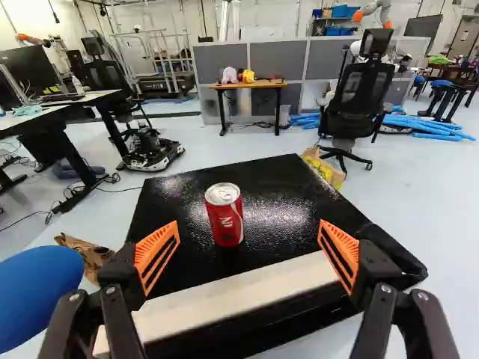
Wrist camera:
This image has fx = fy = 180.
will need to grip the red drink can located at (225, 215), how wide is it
Around 5.2 centimetres across.
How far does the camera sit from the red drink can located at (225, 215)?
It's roughly 26.3 centimetres from the lens.
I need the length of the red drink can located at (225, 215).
It's about 11.0 centimetres long.
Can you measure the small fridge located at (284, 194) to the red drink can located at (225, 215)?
Around 19.8 centimetres, point to point.
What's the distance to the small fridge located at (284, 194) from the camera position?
41.9 centimetres, roughly.
